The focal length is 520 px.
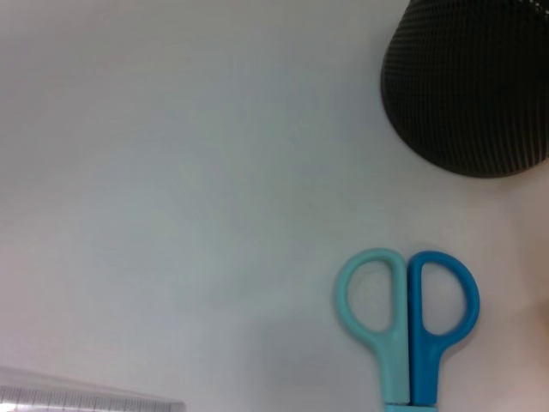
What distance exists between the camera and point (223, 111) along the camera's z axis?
0.207 metres

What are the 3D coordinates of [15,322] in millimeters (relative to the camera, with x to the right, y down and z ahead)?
(-94, 41, 185)

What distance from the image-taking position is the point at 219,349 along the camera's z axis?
0.186 metres

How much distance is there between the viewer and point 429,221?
0.201 m

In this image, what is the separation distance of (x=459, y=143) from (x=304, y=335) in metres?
0.088

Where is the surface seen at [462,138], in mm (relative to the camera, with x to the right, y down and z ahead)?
(64, -24, 182)

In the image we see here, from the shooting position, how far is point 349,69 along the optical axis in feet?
0.703

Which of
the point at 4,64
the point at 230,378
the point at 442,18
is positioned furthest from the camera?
the point at 4,64

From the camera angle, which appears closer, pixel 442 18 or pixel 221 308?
pixel 442 18

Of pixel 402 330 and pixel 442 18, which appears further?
pixel 402 330

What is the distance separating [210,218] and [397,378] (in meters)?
0.089

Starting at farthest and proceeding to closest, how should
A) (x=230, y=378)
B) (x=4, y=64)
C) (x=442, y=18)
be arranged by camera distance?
(x=4, y=64) > (x=230, y=378) > (x=442, y=18)

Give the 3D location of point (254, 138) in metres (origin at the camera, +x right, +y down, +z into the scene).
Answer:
(-0.010, -0.027, 0.205)

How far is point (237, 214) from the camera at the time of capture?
0.649 ft

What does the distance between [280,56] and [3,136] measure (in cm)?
11.3

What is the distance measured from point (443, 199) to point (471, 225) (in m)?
0.014

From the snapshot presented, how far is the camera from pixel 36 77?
20.7 centimetres

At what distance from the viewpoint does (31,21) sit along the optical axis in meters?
0.213

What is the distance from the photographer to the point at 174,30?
215 mm

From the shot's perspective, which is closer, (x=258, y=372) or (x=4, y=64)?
(x=258, y=372)

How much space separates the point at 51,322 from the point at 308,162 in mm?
111

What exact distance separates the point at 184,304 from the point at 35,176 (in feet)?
0.245

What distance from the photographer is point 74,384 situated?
0.181 m
